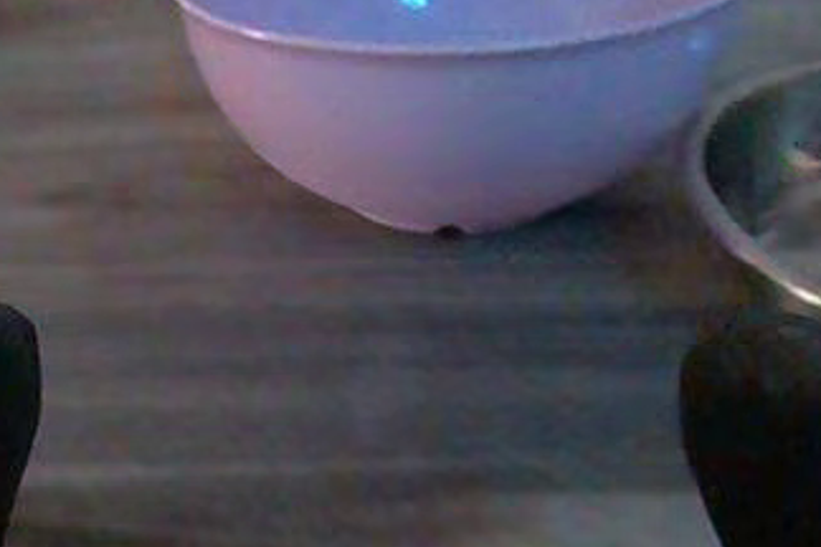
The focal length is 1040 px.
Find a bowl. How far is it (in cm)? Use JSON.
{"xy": [396, 64], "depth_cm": 20.4}
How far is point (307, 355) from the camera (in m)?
0.239
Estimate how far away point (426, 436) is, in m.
0.214
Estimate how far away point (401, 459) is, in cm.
21.0
